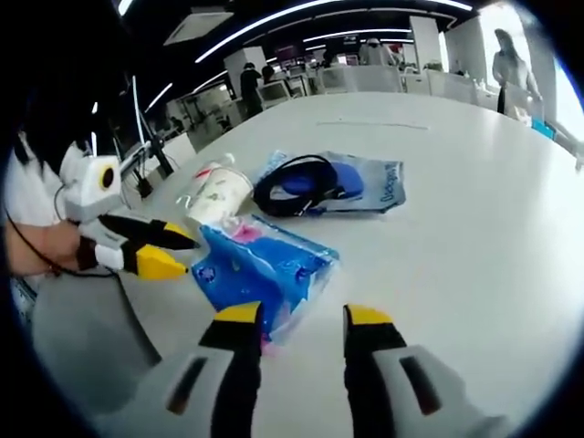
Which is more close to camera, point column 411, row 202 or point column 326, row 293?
Point column 326, row 293.
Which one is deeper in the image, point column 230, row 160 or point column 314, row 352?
Point column 230, row 160.
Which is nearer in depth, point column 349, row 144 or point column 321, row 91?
Point column 349, row 144.
